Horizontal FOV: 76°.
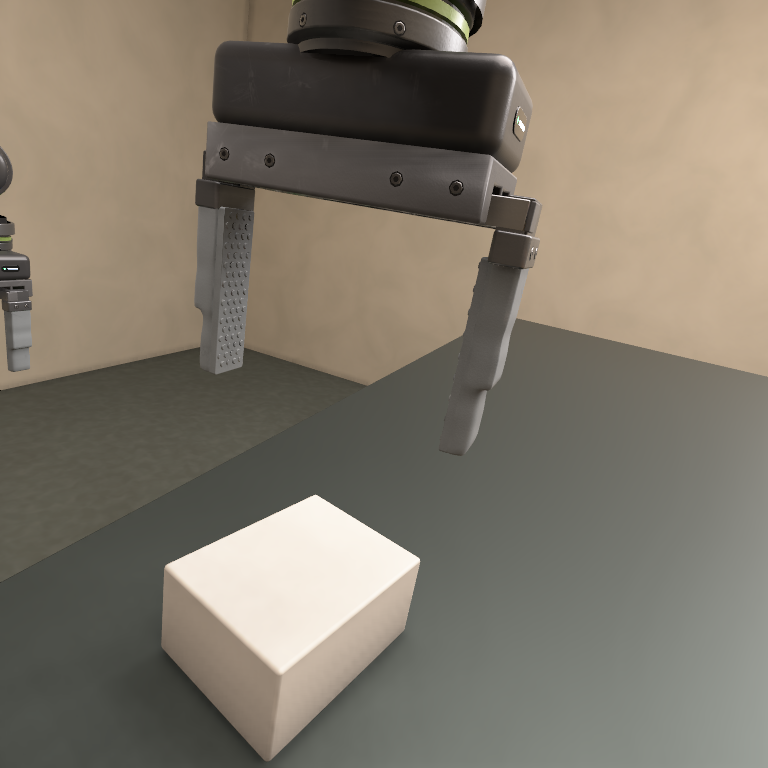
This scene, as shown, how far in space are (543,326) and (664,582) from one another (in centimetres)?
115.8

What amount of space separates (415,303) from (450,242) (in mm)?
389

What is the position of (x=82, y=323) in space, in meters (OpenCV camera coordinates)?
(-1.493, -0.300, 2.446)

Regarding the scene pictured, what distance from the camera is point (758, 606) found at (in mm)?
357

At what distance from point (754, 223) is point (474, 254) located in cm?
123.1

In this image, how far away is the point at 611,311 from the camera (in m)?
2.447

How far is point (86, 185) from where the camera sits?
2273 millimetres

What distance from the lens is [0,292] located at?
546mm

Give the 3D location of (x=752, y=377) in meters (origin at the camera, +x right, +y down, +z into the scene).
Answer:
(0.927, -0.016, 1.242)

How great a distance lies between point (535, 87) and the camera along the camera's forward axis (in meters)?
2.359

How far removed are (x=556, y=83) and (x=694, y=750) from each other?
8.861 ft

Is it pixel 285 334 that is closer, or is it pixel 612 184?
pixel 612 184

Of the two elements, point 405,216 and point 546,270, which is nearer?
point 546,270

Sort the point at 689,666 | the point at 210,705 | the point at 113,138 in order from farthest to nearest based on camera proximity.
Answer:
1. the point at 113,138
2. the point at 689,666
3. the point at 210,705

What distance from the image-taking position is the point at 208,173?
191 millimetres

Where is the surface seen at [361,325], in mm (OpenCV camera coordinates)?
(-137, -357, 3013)

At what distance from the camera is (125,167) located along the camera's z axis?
242.3 centimetres

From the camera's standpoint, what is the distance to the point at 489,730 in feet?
0.760

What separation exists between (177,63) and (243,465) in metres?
2.867

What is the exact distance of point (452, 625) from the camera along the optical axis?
0.950 ft

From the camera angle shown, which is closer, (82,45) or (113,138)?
(82,45)

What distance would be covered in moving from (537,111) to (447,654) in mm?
2660

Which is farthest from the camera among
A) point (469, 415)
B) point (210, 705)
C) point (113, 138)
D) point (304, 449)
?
point (113, 138)
